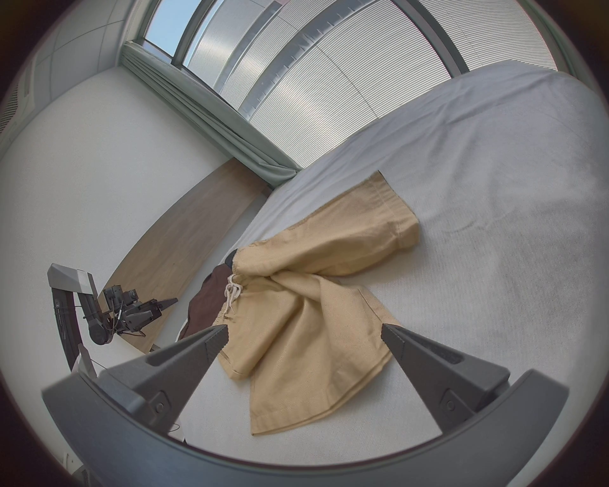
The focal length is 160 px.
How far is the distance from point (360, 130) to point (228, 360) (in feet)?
3.766

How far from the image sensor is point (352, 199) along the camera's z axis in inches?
12.67

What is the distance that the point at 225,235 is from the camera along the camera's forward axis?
1.068 m

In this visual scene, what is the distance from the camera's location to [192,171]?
40.42 inches

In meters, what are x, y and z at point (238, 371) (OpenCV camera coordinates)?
(-0.096, 0.186, 0.192)

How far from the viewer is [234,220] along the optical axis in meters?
1.126

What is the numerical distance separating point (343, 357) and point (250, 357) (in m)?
0.152

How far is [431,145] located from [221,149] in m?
1.506

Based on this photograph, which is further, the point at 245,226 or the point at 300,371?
the point at 245,226

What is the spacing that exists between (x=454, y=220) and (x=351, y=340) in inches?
6.31

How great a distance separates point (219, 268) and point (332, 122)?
3.662 feet

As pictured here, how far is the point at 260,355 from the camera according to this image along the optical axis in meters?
0.202

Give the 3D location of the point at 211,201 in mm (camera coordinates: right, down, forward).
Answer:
(-652, -297, 1046)

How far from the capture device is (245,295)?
377 millimetres

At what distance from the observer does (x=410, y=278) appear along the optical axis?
142 mm

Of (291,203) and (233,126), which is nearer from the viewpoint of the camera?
(291,203)

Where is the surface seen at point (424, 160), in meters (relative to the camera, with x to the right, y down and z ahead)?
(0.216, -0.150, 0.235)

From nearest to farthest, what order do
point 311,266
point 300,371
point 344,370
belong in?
point 344,370
point 300,371
point 311,266

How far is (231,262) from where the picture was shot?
1.786 feet

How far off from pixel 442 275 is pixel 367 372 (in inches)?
4.09

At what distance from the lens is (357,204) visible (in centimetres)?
29.8

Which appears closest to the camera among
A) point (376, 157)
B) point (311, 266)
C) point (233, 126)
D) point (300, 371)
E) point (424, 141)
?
point (300, 371)

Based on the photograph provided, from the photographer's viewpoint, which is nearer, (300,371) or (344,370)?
(344,370)
